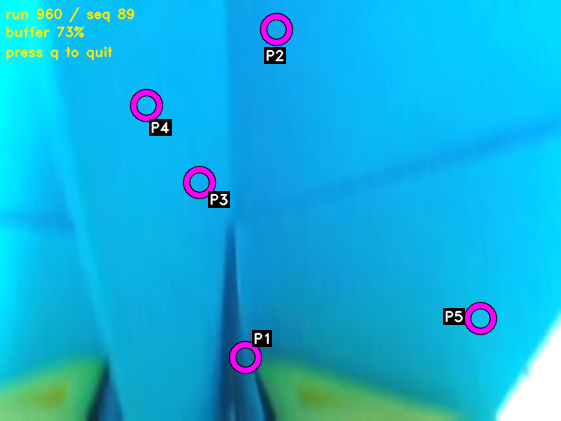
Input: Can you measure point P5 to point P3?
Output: 4.2 centimetres.
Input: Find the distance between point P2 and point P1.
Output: 4.3 centimetres.
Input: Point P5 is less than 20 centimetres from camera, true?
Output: Yes.
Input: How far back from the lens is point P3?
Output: 8.7 centimetres.
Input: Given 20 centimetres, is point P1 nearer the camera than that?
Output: Yes.
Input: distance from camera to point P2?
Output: 8.6 centimetres.
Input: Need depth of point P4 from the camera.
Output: 7.9 centimetres.
